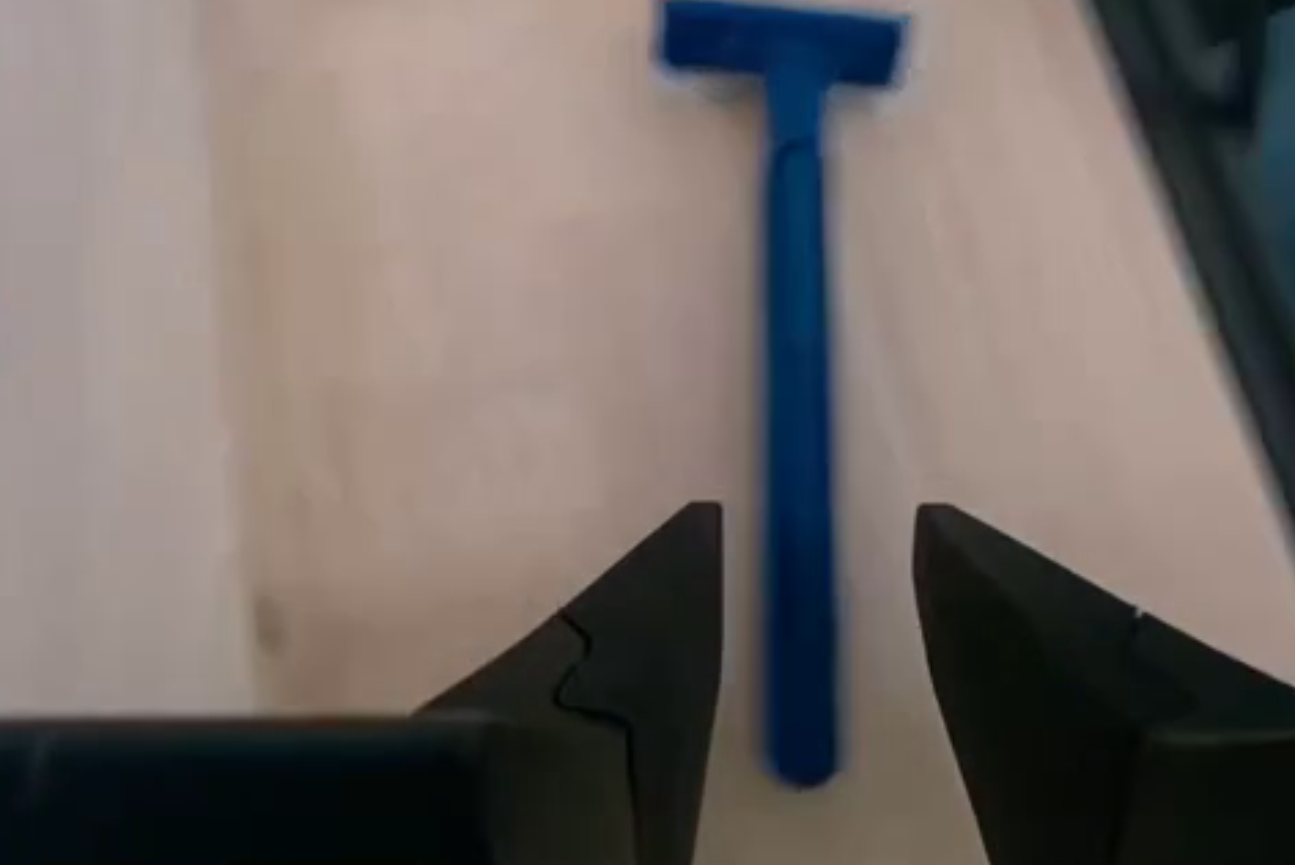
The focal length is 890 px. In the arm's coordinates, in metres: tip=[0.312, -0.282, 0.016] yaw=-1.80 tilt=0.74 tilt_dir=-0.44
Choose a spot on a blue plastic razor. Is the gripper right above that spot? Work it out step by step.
Blue plastic razor: at (791, 361)
Going straight down, the gripper lands at: (800, 568)
Gap right in the image ≈ -0.002 m
Gap up in the image ≈ 0.029 m
Image right, in the arm's axes = (cos(yaw), sin(yaw)) = (cos(-1.80), sin(-1.80)) = (-0.227, -0.974)
Image up, in the arm's axes = (-sin(yaw), cos(yaw)) = (0.974, -0.227)
Move = gap right × image right + gap up × image up = -0.002 × (-0.227, -0.974) + 0.029 × (0.974, -0.227) = (0.029, -0.005) m
Goal = tip + move = (0.312, -0.282) + (0.029, -0.005) = (0.341, -0.287) m
Length of the move = √(0.029² + (-0.005)²) = 0.029 m
Lined up (within 0.02 m)? 0.029 ≥ 0.02, so no
